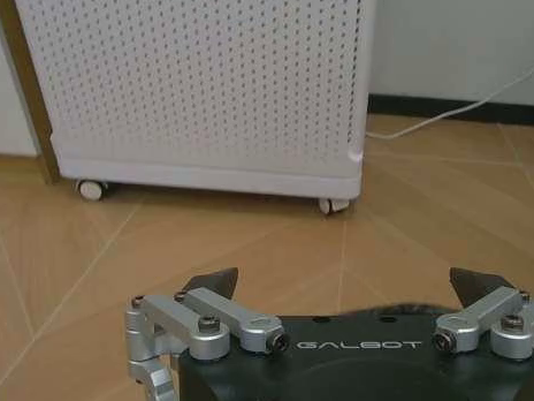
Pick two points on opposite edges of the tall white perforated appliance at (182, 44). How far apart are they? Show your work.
Actual span ≈ 54.4 cm
Edges: (29, 44), (370, 44)
Span in pixels = 370 − 29 = 341 px
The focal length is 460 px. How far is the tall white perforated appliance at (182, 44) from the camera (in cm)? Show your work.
Depth = focal length × actual span / span in pixels = 460 × 54.4 / 341 = 73.4 cm
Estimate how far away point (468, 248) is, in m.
0.803
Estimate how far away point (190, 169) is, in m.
0.816
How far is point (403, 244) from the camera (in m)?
0.805
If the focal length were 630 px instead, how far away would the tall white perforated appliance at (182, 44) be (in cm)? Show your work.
Depth = focal length × actual span / span in pixels = 630 × 54.4 / 341 = 100.5 cm
